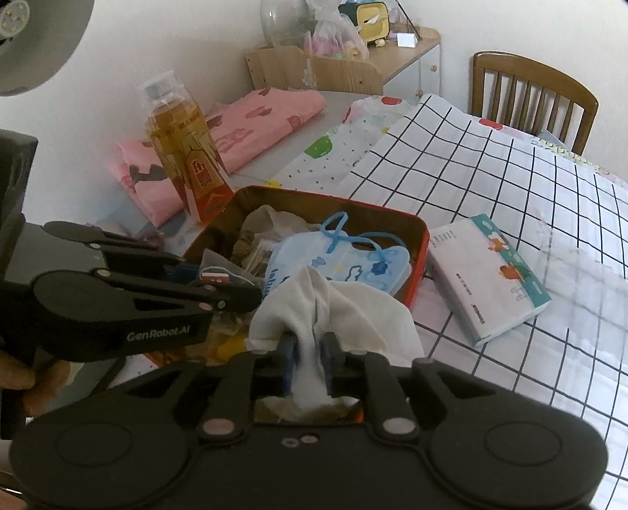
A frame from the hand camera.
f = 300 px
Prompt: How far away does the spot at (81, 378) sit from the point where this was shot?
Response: The depth of the spot at (81, 378) is 9 in.

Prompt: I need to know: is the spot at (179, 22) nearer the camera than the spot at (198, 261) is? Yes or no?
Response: no

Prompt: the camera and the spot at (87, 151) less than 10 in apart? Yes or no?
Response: no

